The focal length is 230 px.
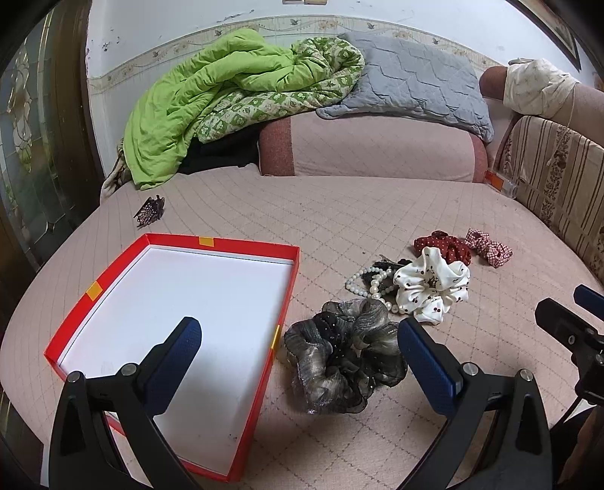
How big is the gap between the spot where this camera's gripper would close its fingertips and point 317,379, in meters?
0.054

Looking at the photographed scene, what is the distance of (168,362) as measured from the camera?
72mm

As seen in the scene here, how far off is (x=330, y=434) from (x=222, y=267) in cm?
23.8

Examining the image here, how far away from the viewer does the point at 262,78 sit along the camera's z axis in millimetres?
536

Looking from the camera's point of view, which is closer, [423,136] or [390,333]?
[390,333]

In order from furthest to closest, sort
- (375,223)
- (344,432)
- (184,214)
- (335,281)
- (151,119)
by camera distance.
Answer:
1. (151,119)
2. (184,214)
3. (375,223)
4. (335,281)
5. (344,432)

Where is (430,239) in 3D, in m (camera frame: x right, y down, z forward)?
(0.191, -0.019, 0.304)

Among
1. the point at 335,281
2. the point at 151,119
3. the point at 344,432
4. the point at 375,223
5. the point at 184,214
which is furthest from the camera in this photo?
the point at 151,119

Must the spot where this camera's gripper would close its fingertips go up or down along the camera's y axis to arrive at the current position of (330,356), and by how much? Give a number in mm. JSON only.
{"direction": "down", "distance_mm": 42}

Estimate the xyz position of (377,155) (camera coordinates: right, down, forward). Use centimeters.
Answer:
(22.3, -28.1, 60.6)

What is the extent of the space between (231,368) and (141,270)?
8.61 inches

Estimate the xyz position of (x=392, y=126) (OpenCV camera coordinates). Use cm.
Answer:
(27.5, -37.9, 58.3)

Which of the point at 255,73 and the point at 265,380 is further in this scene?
the point at 255,73

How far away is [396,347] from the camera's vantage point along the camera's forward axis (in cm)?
14.5

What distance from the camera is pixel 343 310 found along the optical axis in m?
0.187

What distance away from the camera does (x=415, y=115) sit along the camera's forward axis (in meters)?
0.574

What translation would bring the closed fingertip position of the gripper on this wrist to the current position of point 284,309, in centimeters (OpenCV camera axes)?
(-1.5, 2.1, 9.1)

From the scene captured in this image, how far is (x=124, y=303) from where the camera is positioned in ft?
0.763

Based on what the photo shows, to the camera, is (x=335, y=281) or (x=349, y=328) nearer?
(x=349, y=328)

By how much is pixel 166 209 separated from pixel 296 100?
0.453m

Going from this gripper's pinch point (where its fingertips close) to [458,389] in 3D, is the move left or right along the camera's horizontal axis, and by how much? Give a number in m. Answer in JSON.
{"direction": "right", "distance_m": 0.054}

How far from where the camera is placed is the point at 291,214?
0.426 meters

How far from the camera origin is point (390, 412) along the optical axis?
0.148m

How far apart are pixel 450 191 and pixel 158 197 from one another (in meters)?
0.737

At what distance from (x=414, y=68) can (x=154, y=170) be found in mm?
886

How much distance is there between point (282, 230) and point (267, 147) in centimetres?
36.7

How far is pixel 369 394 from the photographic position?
0.140 meters
